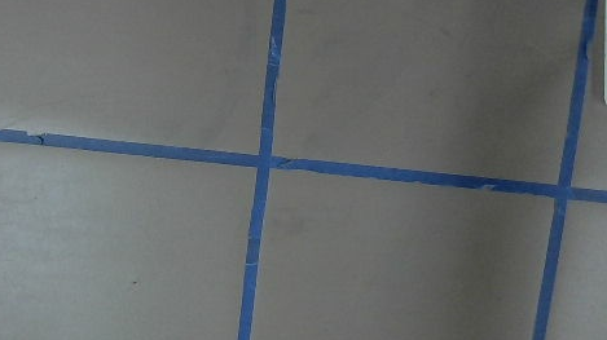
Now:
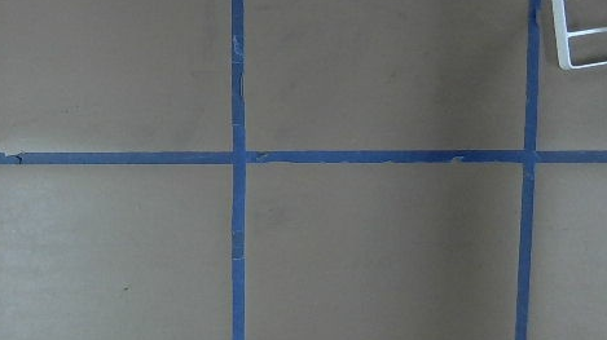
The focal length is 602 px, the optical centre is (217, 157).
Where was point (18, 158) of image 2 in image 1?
[40, 139]
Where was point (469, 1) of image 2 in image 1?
[518, 26]
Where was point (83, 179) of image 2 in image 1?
[103, 166]
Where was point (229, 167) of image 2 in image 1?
[253, 170]
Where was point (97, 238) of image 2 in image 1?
[111, 228]
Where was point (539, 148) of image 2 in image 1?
[573, 184]
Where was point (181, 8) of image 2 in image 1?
[222, 3]
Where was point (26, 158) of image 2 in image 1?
[48, 139]
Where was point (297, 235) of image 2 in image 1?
[314, 247]
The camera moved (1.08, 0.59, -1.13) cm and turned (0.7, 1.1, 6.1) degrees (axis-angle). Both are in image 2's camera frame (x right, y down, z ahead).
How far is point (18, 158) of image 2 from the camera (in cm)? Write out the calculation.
Match in image 1: (40, 139)
Lens distortion: small
Without the rotation = (40, 139) rotated by (-0.7, -1.1, -6.1) degrees = (27, 166)
Parallax in x = 27 - 18 = 9 px, too small to triangulate
Depth: about 49.1 cm
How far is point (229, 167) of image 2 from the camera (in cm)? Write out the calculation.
Match in image 1: (253, 170)
Lens distortion: small
Without the rotation = (253, 170) rotated by (-0.7, -1.1, -6.1) degrees = (243, 174)
Parallax in x = 243 - 229 = 14 px
Pixels from centre = 243 - 217 = 26 px
Depth = (focal length * move right - pixels from centre * move ahead) / parallax = (602 * 1.08 - 26 * (-1.13)) / 14 = (650.16 - (-29.38)) / 14 = 679.54 / 14 = 48.5 cm
